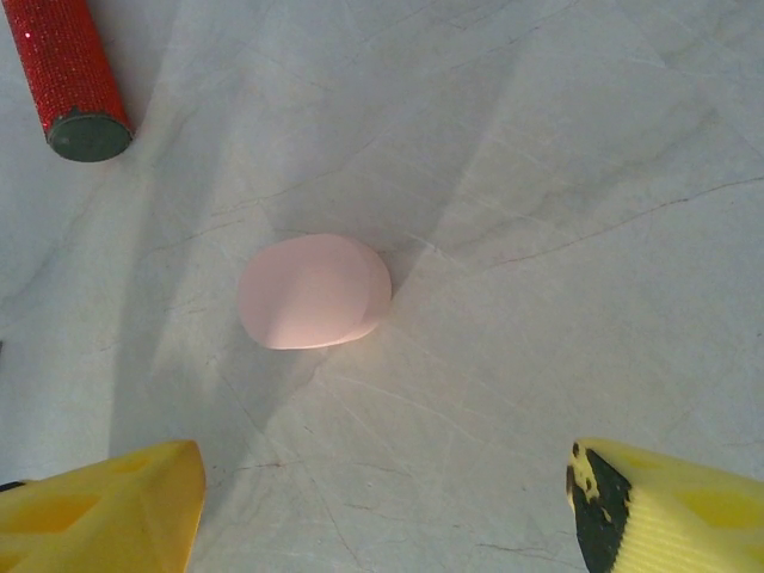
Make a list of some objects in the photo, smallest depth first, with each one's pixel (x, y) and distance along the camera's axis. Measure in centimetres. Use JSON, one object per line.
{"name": "pink makeup sponge", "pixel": [308, 291], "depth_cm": 16.8}
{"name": "red glitter cylinder", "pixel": [74, 90], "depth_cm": 22.6}

